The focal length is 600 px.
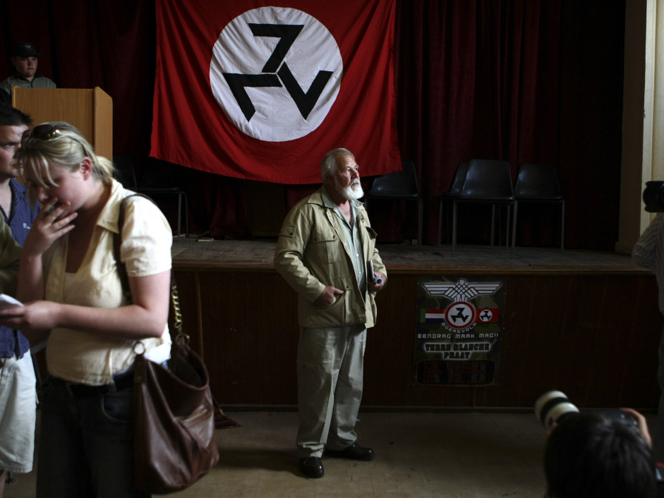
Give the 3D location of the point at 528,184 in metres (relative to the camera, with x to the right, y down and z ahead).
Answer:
(1.75, -0.58, 5.26)

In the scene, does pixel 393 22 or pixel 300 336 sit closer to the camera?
pixel 300 336

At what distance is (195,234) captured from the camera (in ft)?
18.0

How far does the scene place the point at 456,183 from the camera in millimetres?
5198

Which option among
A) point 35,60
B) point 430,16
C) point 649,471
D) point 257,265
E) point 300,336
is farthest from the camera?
point 430,16

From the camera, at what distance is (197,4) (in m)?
5.13

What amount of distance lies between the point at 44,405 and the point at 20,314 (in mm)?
297

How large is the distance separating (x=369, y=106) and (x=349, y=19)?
764 mm

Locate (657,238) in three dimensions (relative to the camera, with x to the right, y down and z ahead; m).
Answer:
(1.27, -0.04, 2.28)

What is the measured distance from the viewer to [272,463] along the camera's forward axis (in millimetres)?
2977

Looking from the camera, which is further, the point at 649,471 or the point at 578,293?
the point at 578,293

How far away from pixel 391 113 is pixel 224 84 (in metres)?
1.47

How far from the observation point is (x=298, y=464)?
297 centimetres

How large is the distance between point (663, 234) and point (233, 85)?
3.86 metres

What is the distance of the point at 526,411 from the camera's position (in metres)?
3.69

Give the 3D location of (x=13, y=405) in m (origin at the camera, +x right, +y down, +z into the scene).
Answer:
(-1.15, 0.57, 2.21)

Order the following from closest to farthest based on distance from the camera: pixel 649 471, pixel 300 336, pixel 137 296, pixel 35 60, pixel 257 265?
pixel 649 471 → pixel 137 296 → pixel 300 336 → pixel 257 265 → pixel 35 60

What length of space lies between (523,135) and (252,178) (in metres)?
2.55

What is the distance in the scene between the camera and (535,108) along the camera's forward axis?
557cm

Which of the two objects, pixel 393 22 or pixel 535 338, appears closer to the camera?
pixel 535 338

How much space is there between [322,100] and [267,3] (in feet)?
3.12

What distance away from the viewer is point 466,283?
3599mm

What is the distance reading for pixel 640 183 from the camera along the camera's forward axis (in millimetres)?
4742
